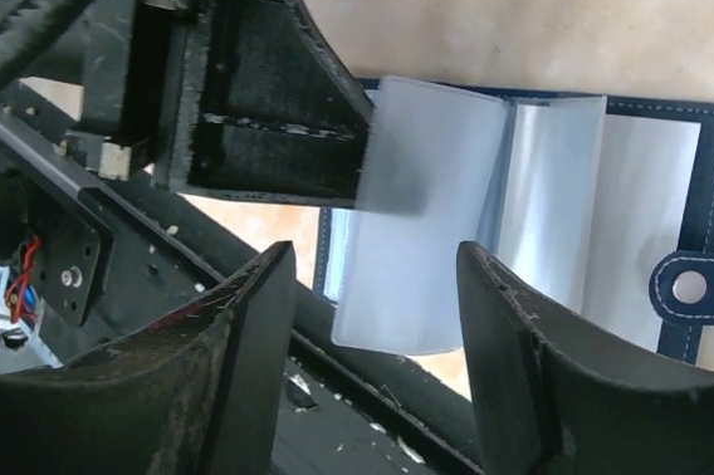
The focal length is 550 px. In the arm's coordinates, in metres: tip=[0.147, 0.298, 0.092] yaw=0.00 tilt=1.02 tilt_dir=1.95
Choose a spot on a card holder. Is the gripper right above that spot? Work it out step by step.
Card holder: at (705, 280)
Where the gripper would land: (482, 236)
Offset right in the picture: about 0.078 m
Offset up in the picture: about -0.008 m
Picture right, in the arm's axes = (cos(yaw), sin(yaw)) = (cos(0.00), sin(0.00)) = (1.000, 0.000)
Picture up, in the arm's axes = (-sin(yaw), cos(yaw)) = (0.000, 1.000)
Move = offset right * picture right + offset up * picture up = 0.078 * (1.000, 0.000) + (-0.008) * (0.000, 1.000) = (0.078, -0.008) m
New position = tip + move = (0.147, 0.298) + (0.078, -0.008) = (0.225, 0.290) m
Length of the move = sqrt(0.078^2 + (-0.008)^2) = 0.078 m
Lined up (within 0.02 m)? 0.078 >= 0.02, so no
